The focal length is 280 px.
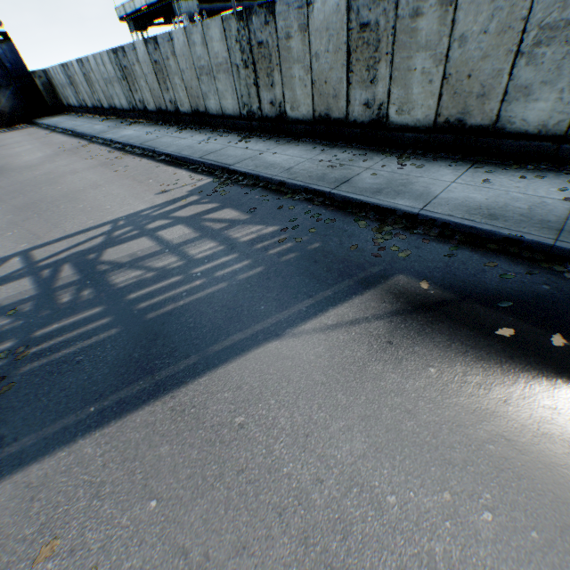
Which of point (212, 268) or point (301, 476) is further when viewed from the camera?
point (212, 268)

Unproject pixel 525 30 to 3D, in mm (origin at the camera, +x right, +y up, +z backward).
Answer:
(4210, 4444, -4980)

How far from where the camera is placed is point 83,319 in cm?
423

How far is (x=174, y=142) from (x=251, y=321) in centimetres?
1082

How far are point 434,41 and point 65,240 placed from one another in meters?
8.99

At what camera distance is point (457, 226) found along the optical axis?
4641 millimetres

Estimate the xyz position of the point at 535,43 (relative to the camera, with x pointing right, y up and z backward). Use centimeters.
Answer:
(438, 423, -498)

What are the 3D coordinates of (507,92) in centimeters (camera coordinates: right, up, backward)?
(433, 376, -555)

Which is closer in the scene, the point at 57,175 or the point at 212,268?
the point at 212,268

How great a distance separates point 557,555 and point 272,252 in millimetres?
4345

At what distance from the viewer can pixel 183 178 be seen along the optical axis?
8617 mm

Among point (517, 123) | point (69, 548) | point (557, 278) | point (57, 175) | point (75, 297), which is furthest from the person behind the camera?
point (57, 175)

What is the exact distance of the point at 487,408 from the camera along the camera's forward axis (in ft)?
8.46

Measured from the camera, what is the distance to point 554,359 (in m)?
2.85

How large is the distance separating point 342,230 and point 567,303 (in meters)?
3.18

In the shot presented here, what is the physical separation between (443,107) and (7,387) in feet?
30.0

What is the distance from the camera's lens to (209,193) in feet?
24.3

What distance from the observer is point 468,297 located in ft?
11.8

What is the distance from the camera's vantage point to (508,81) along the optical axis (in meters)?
5.47

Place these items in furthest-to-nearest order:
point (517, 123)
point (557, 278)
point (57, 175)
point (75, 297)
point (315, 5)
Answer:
point (57, 175) > point (315, 5) > point (517, 123) > point (75, 297) > point (557, 278)

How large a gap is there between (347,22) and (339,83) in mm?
1215

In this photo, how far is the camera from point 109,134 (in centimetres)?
1504

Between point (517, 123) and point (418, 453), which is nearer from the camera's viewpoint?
point (418, 453)
